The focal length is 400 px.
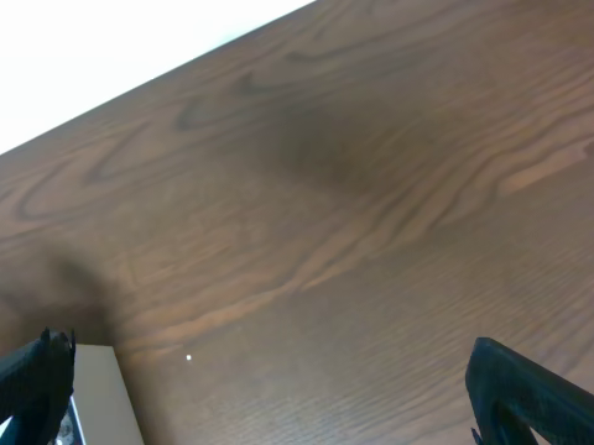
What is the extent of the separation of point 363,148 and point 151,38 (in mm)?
300

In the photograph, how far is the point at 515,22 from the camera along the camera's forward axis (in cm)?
49.4

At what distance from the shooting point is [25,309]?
448 millimetres

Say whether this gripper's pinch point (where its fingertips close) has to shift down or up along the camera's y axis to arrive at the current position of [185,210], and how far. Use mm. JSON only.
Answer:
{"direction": "up", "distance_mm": 48}

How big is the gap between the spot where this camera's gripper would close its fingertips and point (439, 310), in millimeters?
339

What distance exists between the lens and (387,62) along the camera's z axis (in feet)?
1.632

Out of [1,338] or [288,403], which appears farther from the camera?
[1,338]

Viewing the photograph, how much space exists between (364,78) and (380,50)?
46 millimetres

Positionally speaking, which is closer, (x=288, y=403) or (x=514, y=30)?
(x=288, y=403)

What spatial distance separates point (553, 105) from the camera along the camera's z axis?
45.3 centimetres

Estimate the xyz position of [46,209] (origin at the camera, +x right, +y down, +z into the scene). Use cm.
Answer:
(-32.1, -1.7, 48.9)

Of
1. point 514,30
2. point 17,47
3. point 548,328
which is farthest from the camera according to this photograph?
point 514,30

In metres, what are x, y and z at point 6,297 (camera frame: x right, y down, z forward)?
(-0.350, 0.090, 0.456)

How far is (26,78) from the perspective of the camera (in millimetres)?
463

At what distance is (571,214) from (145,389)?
0.463 m

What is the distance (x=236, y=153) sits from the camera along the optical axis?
48.1 cm

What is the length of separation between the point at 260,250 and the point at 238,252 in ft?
0.082

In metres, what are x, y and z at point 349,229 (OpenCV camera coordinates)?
(0.055, 0.007, 0.434)

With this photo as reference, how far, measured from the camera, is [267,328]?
0.410 metres

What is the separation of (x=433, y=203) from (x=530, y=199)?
0.306 ft

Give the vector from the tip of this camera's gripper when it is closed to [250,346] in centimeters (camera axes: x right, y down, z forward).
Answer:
(-4.1, 9.2, 31.1)

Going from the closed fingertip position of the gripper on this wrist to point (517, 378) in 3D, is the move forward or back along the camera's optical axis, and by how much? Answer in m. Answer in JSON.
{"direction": "back", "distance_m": 0.018}

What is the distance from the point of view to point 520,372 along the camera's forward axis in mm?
77

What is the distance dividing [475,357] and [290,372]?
1.067 ft

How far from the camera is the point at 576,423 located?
0.064m

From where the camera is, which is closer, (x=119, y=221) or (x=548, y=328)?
(x=548, y=328)

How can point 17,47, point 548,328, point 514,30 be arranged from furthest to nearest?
1. point 514,30
2. point 17,47
3. point 548,328
